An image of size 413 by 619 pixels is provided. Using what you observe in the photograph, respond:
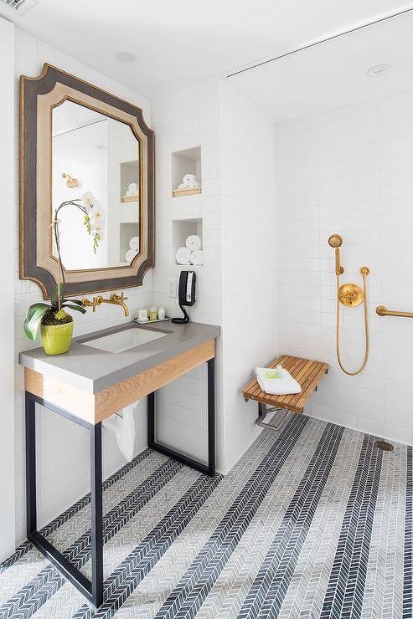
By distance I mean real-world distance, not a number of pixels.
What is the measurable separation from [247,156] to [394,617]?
2.43 meters

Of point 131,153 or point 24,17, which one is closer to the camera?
point 24,17

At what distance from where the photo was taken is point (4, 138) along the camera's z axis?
1489 mm

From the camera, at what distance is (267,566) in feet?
4.99

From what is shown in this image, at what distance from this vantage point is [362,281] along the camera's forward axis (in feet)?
8.09

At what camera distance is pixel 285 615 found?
4.31ft

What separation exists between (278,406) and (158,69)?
6.64 feet

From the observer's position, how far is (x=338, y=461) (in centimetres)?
224

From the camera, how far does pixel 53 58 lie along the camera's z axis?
1703mm

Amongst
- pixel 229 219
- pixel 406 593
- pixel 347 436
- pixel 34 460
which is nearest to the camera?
pixel 406 593

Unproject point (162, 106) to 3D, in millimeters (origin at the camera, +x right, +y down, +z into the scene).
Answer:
(-283, -1295, 2209)

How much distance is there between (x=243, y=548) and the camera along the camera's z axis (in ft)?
5.32

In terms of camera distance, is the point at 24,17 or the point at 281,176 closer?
the point at 24,17

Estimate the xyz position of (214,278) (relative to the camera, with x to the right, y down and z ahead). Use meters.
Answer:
(0.05, -0.18, 2.08)

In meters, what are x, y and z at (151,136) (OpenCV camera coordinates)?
(-0.35, -1.11, 2.22)

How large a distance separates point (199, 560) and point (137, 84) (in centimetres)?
255

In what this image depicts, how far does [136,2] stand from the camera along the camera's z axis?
142cm

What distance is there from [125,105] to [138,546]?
7.77 feet

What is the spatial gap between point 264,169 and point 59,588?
2667 mm

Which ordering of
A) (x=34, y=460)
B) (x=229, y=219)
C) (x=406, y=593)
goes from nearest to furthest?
1. (x=406, y=593)
2. (x=34, y=460)
3. (x=229, y=219)

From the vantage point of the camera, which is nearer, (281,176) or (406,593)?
(406,593)

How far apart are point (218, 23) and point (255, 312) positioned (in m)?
1.63

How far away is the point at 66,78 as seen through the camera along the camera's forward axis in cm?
173
